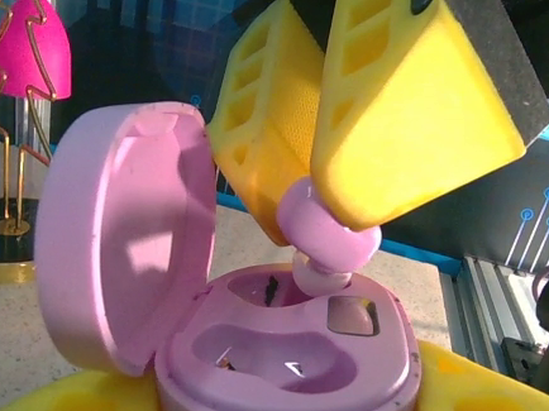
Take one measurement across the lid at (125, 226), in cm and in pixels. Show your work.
Real size: about 3.6 cm
Endpoints: (125, 105), (125, 373)
Size in pixels = 373 - 105 = 268 px
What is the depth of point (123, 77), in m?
0.777
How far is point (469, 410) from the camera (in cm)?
6.8
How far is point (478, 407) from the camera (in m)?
0.068
